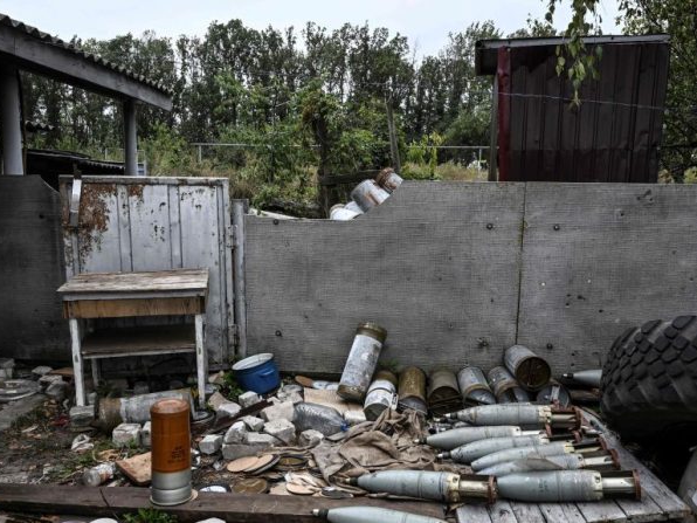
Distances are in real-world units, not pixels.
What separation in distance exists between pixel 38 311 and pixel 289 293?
272cm

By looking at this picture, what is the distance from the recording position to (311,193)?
10.4 meters

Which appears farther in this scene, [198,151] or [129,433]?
[198,151]

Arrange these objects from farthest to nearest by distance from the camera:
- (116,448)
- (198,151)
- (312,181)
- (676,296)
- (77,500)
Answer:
(198,151) > (312,181) > (676,296) > (116,448) > (77,500)

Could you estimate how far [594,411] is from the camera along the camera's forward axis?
16.1ft

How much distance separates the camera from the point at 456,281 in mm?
5312

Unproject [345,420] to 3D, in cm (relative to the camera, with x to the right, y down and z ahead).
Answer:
(-2, 138, 464)

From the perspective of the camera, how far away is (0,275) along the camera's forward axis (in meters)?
5.83

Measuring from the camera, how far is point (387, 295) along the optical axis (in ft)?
17.7

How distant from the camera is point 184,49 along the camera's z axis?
39392 mm

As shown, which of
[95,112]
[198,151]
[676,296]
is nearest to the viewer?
[676,296]

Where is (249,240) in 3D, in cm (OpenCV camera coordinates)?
(-101, -22, 551)

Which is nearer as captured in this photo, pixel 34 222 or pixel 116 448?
pixel 116 448

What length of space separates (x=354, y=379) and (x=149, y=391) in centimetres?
203

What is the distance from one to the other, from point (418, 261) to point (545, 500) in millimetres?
2577

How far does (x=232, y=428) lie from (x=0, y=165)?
7122 mm

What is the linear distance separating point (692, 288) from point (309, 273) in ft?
12.5

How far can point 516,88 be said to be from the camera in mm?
6221

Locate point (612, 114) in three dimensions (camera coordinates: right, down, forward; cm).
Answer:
(305, -171, 603)

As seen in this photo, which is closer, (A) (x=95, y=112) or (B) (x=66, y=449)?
(B) (x=66, y=449)

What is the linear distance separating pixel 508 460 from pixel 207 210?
142 inches

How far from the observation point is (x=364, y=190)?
625 centimetres

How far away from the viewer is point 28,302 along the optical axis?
5.83 metres
